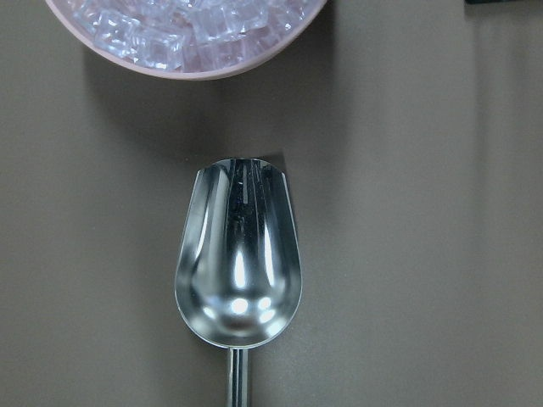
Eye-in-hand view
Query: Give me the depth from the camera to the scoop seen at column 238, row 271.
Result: 29.9 cm
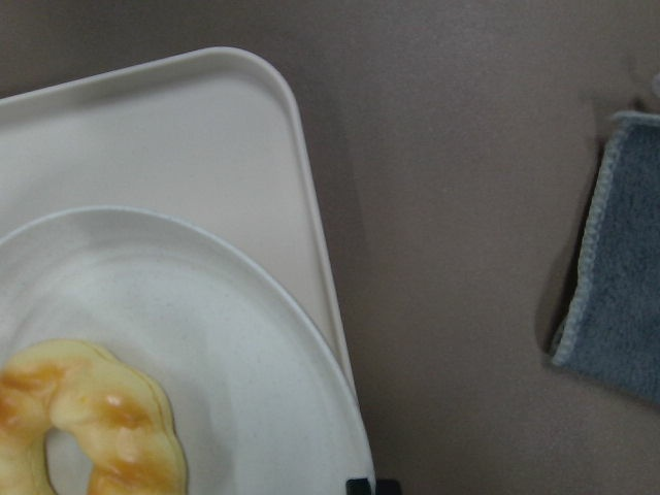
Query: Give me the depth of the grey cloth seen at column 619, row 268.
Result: 18.9 cm
